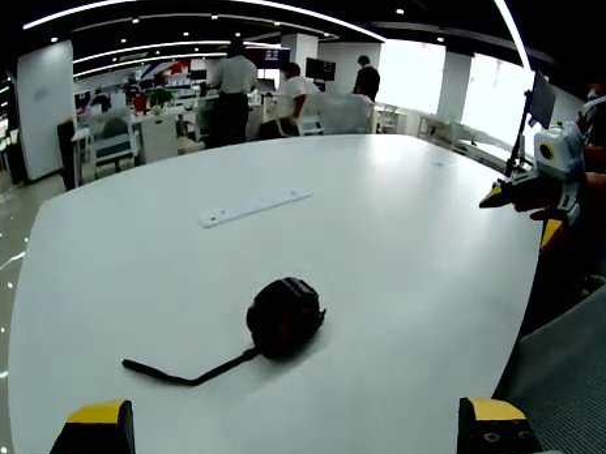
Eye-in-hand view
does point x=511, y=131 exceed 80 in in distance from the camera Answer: Yes
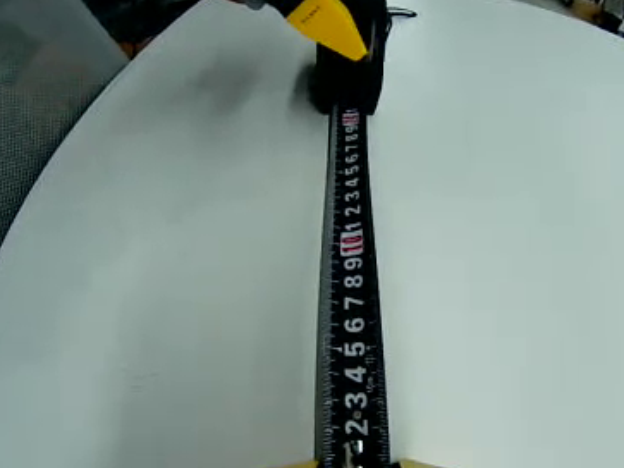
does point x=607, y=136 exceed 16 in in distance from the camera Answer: No
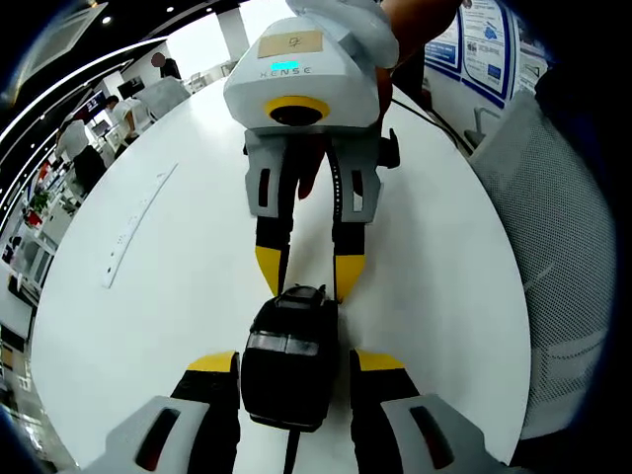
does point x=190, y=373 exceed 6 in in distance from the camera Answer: No
